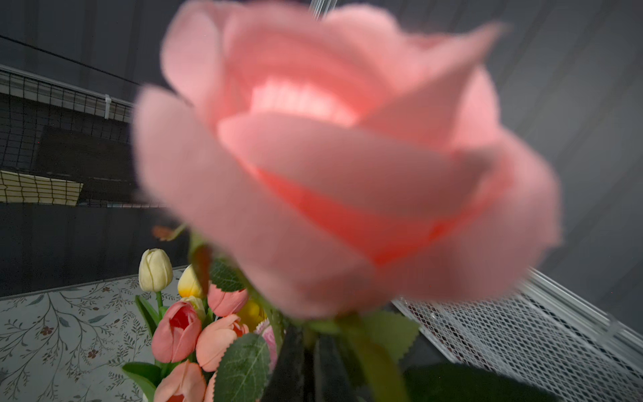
Of the spot at pixel (578, 158) and the spot at pixel (52, 228), the more distant from the viewpoint is the spot at pixel (52, 228).
The front-to-back separation from the spot at pixel (204, 345) back to the spot at pixel (64, 82) is 180 millimeters.
Of the spot at pixel (232, 333) and the spot at pixel (577, 205), the one nearer the lens is the spot at pixel (232, 333).
In this image, the depth of the spot at pixel (81, 341) is roughly 409 millimeters.
The distance separating the spot at pixel (578, 158) and the spot at pixel (204, 345) is roughly 463 millimeters.
From the spot at pixel (81, 341) to the spot at pixel (577, 205) it is 800 millimeters.
